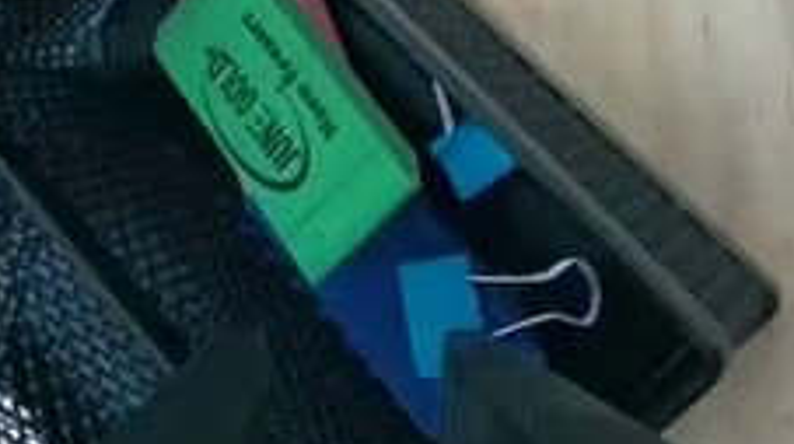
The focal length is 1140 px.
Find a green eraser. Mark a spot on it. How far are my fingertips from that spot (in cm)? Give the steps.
Where the fingertips would meet: pixel (356, 376), depth ≈ 11.0 cm
Green eraser: pixel (278, 113), depth ≈ 14.6 cm
Ahead = object depth - fingertip depth = 14.6 - 11.0 = 3.6 cm
Right of the fingertips ≈ -0.7 cm
Down from the fingertips ≈ -2.7 cm
Straight-line distance = sqrt(ahead^2 + right^2 + down^2) = sqrt(3.6^2 + (-0.7)^2 + (-2.7)^2) = 4.6 cm
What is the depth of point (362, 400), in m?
0.150
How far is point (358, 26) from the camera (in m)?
0.159
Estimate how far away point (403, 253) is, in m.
0.149
